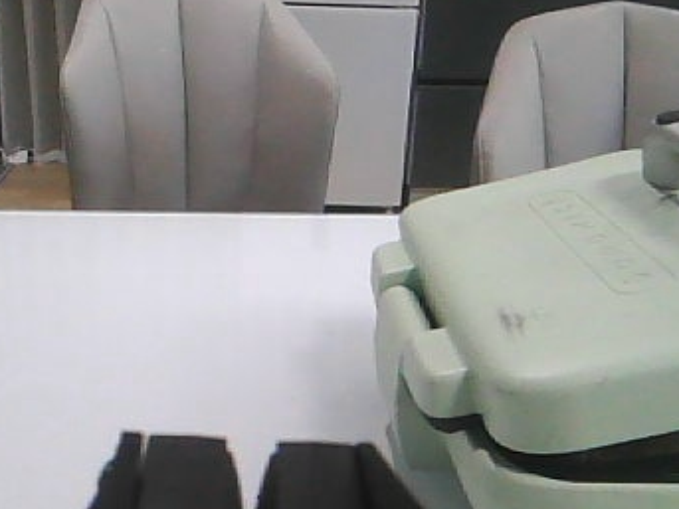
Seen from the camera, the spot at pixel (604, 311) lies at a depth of 16.4 inches.
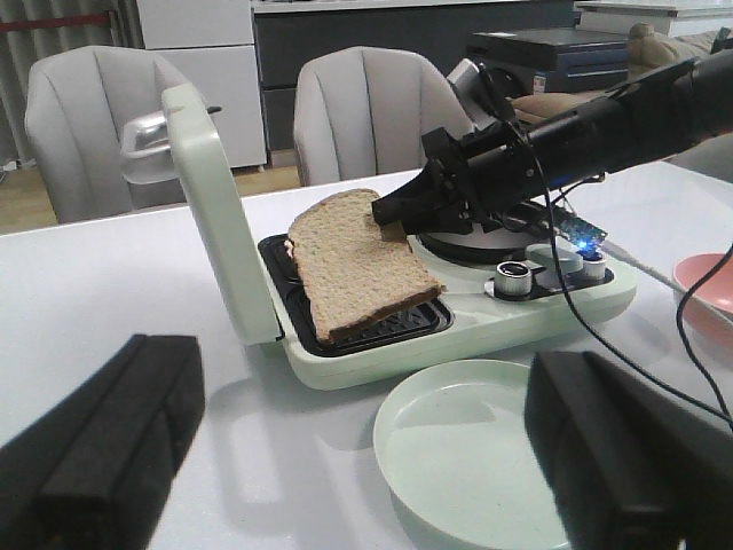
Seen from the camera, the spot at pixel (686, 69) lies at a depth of 15.4 inches.
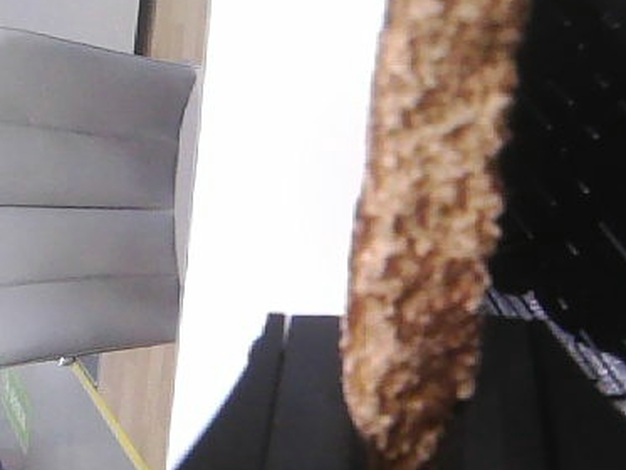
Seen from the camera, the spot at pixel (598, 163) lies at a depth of 7.1 inches.
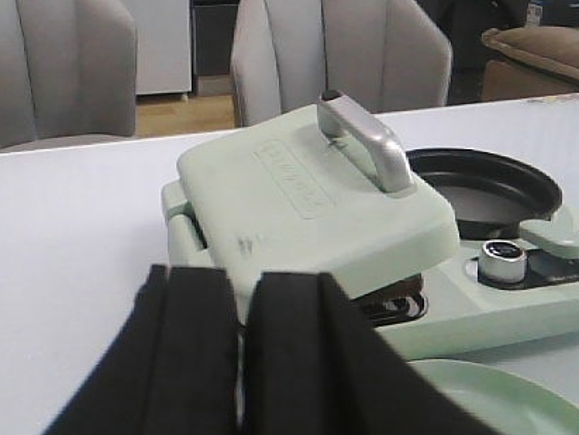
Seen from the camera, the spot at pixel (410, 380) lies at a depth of 3.3 inches.
